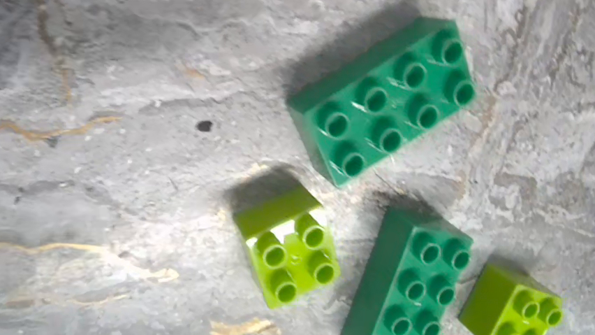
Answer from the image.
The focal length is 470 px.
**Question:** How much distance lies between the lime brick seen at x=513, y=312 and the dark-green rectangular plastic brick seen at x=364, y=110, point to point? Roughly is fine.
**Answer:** 12 cm

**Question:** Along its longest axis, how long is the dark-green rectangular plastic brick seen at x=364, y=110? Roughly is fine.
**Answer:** 6 cm

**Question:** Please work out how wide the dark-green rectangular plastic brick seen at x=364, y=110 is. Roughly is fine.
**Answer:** 3 cm

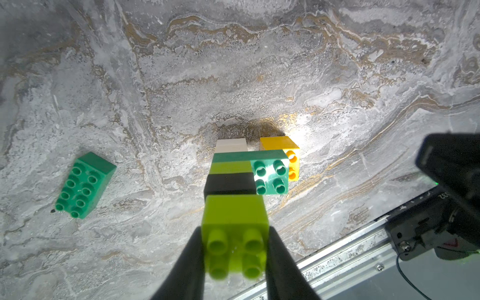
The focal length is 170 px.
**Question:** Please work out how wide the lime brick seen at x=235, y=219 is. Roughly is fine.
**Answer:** 3 cm

